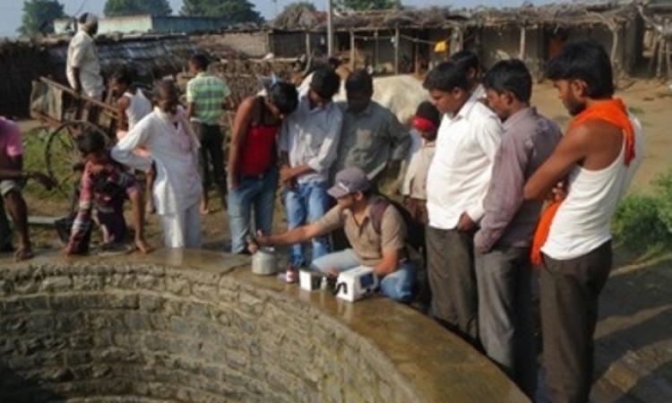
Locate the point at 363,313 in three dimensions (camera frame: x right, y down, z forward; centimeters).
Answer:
(15, 63, 383)

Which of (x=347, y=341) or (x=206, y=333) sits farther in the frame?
(x=206, y=333)

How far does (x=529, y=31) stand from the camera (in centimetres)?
2205

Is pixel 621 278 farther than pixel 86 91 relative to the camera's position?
No

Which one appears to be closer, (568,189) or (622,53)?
(568,189)

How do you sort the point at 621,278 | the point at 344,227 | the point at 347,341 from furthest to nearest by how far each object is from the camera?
the point at 621,278 → the point at 344,227 → the point at 347,341

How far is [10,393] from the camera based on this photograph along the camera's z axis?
17.1 ft

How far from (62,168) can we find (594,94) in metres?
8.74

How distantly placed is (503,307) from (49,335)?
11.0 feet

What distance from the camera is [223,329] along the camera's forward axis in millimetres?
4684

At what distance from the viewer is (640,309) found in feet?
17.2

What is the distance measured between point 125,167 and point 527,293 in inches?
119

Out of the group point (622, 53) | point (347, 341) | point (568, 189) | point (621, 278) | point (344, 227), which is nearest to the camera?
point (568, 189)

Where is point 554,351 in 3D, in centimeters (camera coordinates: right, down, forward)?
(106, 73, 334)

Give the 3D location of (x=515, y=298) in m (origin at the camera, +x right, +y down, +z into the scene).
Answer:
(0.94, 0.51, 3.60)

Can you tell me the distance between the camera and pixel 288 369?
14.4 ft

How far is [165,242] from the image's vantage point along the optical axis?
5.18 meters

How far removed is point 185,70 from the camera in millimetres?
19328

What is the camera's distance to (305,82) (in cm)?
555

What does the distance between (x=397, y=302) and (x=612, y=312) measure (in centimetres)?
213

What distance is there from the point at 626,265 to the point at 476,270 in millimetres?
3032

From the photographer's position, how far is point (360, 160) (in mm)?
4832

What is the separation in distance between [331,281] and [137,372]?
1909mm
